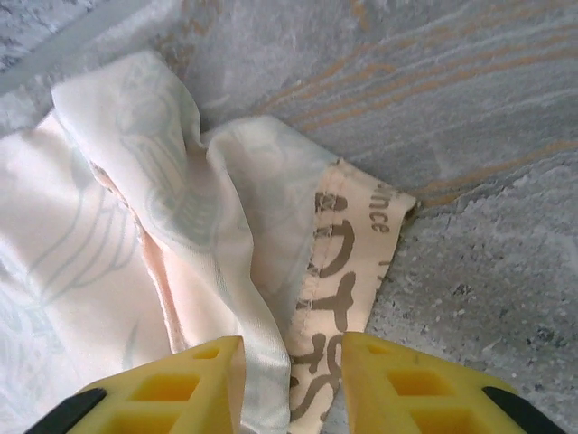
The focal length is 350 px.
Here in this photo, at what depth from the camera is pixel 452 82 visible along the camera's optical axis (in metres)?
0.10

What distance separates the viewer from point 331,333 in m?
0.12

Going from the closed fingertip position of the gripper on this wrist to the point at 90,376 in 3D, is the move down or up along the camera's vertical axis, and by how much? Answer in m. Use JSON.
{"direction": "down", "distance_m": 0.020}

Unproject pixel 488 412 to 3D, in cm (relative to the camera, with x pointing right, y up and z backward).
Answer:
(3.2, -3.1, -5.6)

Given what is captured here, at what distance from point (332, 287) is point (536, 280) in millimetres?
57

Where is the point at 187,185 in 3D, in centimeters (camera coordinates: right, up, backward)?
(-3.5, 1.1, -12.1)

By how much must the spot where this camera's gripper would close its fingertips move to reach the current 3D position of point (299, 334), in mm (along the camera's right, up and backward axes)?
(2, -5, -29)

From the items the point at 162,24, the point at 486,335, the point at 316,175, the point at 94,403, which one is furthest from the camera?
the point at 162,24

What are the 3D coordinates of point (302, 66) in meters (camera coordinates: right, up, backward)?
(0.004, 0.052, -0.122)

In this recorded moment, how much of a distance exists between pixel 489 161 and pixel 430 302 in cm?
4.3

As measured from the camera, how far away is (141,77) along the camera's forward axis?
12.9cm

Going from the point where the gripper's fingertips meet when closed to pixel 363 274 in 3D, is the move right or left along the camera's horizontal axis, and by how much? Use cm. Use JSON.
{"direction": "right", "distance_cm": 2.2}

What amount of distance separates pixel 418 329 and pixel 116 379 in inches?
3.20

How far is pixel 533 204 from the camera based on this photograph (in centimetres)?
9.2

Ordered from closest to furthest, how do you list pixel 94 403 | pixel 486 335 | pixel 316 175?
1. pixel 94 403
2. pixel 486 335
3. pixel 316 175

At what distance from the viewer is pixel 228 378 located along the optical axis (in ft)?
0.25

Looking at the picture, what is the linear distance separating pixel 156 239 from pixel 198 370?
0.06 metres

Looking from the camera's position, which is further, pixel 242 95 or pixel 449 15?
pixel 242 95

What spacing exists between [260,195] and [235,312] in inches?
1.69

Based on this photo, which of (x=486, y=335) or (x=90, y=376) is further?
(x=90, y=376)

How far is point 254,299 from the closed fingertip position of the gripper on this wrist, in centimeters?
2.6

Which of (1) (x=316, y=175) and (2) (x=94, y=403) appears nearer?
(2) (x=94, y=403)

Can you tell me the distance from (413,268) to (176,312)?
80 millimetres

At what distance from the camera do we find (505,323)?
95 millimetres

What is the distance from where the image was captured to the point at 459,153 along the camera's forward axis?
10.0 cm

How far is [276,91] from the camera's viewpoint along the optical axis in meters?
0.13

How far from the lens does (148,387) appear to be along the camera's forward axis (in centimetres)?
7.0
